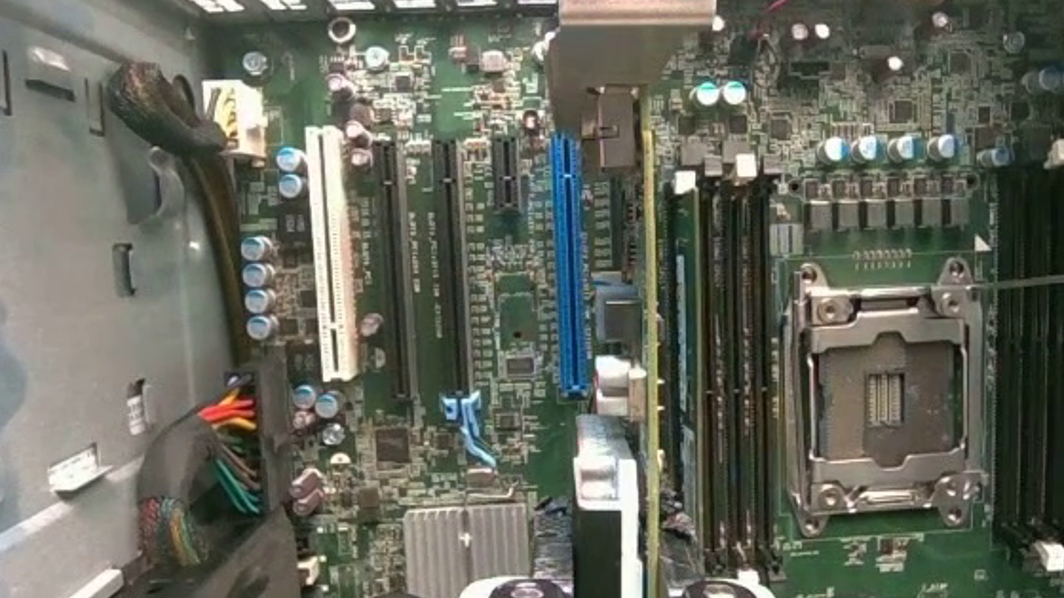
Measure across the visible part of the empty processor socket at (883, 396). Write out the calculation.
Real size ≈ 8.2 cm
Opposite edges: (882, 288), (886, 508)
Size in the image = √((886 − 882)² + (508 − 288)²) = 220 px
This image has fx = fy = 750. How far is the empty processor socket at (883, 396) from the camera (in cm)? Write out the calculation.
Depth = focal length × real size / size in the image = 750 × 8.2 / 220 = 28.0 cm
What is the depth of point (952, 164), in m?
0.271
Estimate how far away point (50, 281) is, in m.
0.172
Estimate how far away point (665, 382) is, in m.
0.271
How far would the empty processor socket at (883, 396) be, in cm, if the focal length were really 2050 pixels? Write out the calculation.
Depth = focal length × real size / size in the image = 2050 × 8.2 / 220 = 76.4 cm
